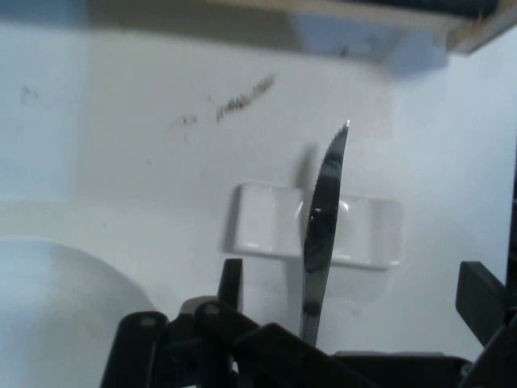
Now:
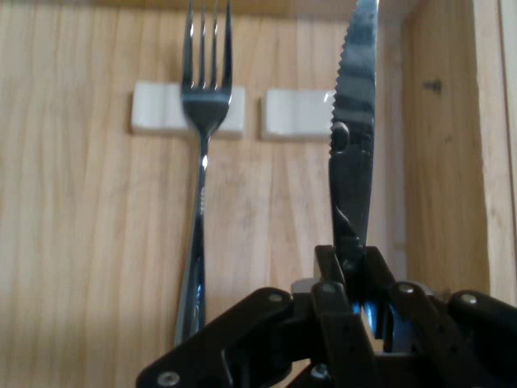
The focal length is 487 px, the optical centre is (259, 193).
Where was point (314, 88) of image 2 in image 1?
out of view
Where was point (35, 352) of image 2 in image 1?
out of view
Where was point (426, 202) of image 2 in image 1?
out of view
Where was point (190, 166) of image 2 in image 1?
out of view
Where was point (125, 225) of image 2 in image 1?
out of view
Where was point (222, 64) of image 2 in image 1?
out of view
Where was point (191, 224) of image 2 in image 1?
out of view
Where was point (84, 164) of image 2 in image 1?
out of view
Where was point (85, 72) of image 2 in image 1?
out of view
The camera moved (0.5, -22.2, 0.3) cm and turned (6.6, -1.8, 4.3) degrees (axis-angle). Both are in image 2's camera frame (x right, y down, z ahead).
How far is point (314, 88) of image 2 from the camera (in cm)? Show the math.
In image 1: out of view, so can't triangulate
Estimated depth: about 35.5 cm
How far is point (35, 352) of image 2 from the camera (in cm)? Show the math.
In image 1: out of view, so can't triangulate
Estimated depth: about 30.5 cm
